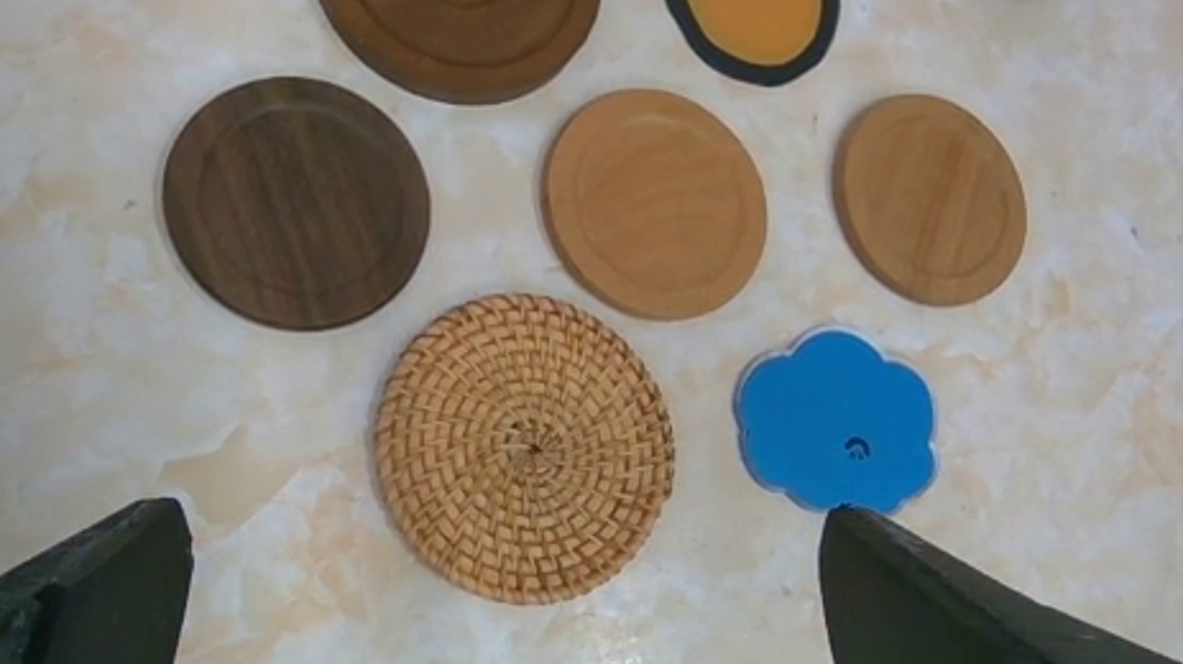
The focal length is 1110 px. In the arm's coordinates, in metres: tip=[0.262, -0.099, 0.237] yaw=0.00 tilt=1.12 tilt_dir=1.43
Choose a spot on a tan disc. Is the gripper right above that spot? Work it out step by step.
Tan disc: pixel (655, 187)
Spot straight below the gripper: (305, 608)
Offset right in the image ≈ 0.123 m
Offset up in the image ≈ 0.156 m
Image right, in the arm's axes = (cos(yaw), sin(yaw)) = (cos(0.00), sin(0.00)) = (1.000, 0.000)
Image up, in the arm's axes = (-sin(yaw), cos(yaw)) = (0.000, 1.000)
Move = offset right * image right + offset up * image up = 0.123 * (1.000, 0.000) + 0.156 * (0.000, 1.000) = (0.123, 0.156) m
New position = tip + move = (0.262, -0.099) + (0.123, 0.156) = (0.385, 0.057) m
Length of the move = sqrt(0.123^2 + 0.156^2) = 0.199 m
Lined up (within 0.02 m)? 0.199 >= 0.02, so no
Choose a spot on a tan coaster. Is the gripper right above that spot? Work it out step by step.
Tan coaster: pixel (519, 430)
Spot straight below the gripper: (305, 608)
Offset right in the image ≈ 0.070 m
Offset up in the image ≈ 0.061 m
Image right, in the arm's axes = (cos(yaw), sin(yaw)) = (cos(0.00), sin(0.00)) = (1.000, 0.000)
Image up, in the arm's axes = (-sin(yaw), cos(yaw)) = (0.000, 1.000)
Move = offset right * image right + offset up * image up = 0.070 * (1.000, 0.000) + 0.061 * (0.000, 1.000) = (0.070, 0.061) m
New position = tip + move = (0.262, -0.099) + (0.070, 0.061) = (0.332, -0.038) m
Length of the move = sqrt(0.070^2 + 0.061^2) = 0.093 m
Lined up (within 0.02 m)? 0.093 >= 0.02, so no
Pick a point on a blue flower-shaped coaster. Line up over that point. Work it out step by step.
Blue flower-shaped coaster: pixel (834, 407)
Spot straight below the gripper: (305, 608)
Offset right in the image ≈ 0.198 m
Offset up in the image ≈ 0.078 m
Image right, in the arm's axes = (cos(yaw), sin(yaw)) = (cos(0.00), sin(0.00)) = (1.000, 0.000)
Image up, in the arm's axes = (-sin(yaw), cos(yaw)) = (0.000, 1.000)
Move = offset right * image right + offset up * image up = 0.198 * (1.000, 0.000) + 0.078 * (0.000, 1.000) = (0.198, 0.078) m
New position = tip + move = (0.262, -0.099) + (0.198, 0.078) = (0.460, -0.021) m
Length of the move = sqrt(0.198^2 + 0.078^2) = 0.213 m
Lined up already (within 0.02 m)? 0.213 >= 0.02, so no
